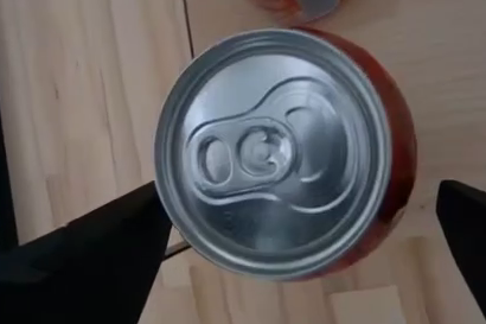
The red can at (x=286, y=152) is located 3 centimetres from the end effector's fingertips.
